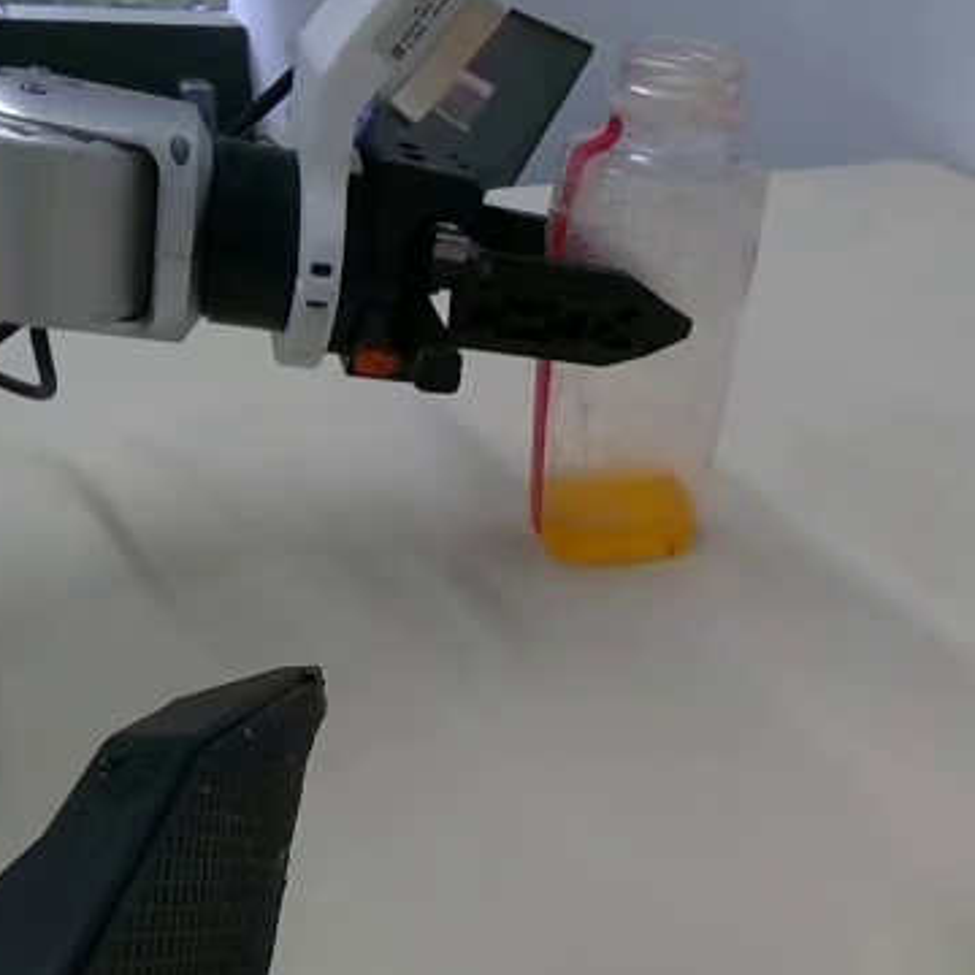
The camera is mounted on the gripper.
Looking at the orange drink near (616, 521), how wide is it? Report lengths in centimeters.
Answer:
Approx. 3.2 centimeters.
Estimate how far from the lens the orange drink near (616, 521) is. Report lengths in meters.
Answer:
Approx. 0.368 meters.
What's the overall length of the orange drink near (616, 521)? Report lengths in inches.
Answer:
Approx. 2.1 inches.
